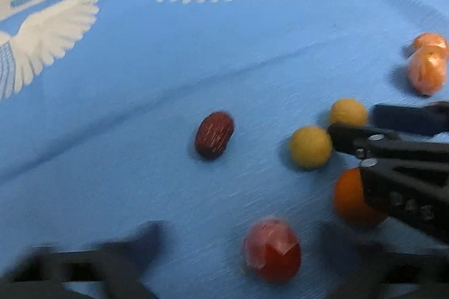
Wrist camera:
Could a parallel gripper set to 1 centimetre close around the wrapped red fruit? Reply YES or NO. NO
